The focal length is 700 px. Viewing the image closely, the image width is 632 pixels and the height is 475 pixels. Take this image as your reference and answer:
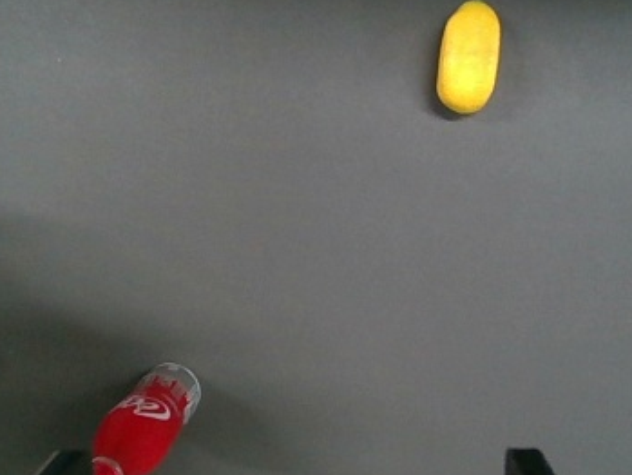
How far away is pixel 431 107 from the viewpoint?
588mm

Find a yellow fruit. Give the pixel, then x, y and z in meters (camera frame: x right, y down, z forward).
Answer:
(468,58), at (0.118, -0.138, 0.533)

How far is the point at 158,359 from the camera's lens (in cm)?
62.3

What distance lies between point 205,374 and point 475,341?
0.239m

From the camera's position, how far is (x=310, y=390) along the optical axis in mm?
621

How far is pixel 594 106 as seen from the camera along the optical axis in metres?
0.583

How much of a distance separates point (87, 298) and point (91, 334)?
0.107 ft

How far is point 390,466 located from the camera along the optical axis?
0.626 m

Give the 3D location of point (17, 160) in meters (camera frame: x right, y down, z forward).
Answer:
(-0.258, -0.067, 0.607)

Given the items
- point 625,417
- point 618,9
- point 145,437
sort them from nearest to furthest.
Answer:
point 145,437 < point 618,9 < point 625,417

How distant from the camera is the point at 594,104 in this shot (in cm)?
58.3

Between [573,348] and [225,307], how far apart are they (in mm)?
307

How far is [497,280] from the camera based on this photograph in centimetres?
60.3

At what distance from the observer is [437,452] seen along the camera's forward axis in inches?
24.54

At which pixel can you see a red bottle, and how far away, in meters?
[143,434], 0.501 meters

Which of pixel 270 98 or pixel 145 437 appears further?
pixel 270 98

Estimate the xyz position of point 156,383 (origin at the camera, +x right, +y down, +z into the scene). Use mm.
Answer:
(-131, 121, 583)

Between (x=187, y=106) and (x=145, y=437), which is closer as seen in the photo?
(x=145, y=437)

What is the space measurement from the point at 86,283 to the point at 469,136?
356mm
